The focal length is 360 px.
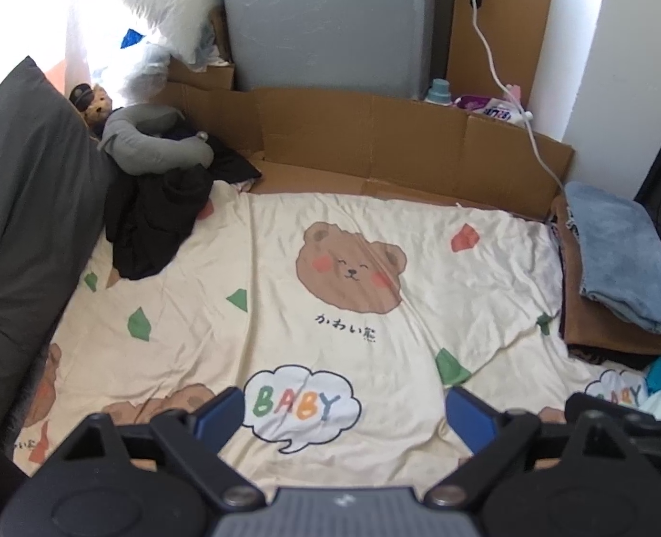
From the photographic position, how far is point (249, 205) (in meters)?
0.748

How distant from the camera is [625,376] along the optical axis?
0.448 metres

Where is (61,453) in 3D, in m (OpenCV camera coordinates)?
(-0.069, 0.044, 0.062)

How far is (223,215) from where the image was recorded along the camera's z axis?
2.367 feet

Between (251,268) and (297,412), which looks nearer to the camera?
(297,412)

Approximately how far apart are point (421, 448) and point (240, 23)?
0.895 meters

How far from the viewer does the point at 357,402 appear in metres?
0.478

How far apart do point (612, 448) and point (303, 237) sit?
2.123ft

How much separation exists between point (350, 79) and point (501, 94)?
0.414 meters

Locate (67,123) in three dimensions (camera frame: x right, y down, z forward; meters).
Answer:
(-0.551, -0.322, 0.557)

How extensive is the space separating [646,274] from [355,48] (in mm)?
701

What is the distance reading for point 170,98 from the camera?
77.5cm

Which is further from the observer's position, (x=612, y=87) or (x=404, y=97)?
(x=404, y=97)

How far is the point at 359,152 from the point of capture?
798 millimetres

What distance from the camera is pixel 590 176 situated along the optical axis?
595mm

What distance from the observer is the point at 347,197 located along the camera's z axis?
0.756 meters

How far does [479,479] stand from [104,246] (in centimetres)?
81.0

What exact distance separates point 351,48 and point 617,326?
2.385ft

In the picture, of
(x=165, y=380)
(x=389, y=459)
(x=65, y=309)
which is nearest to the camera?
(x=389, y=459)

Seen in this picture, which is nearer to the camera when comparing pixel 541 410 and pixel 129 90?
pixel 541 410

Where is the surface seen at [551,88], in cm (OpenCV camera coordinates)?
(48.5, -42.4, 62.1)

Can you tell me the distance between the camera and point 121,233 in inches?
25.87

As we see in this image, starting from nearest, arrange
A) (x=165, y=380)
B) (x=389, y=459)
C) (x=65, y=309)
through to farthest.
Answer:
1. (x=389, y=459)
2. (x=165, y=380)
3. (x=65, y=309)
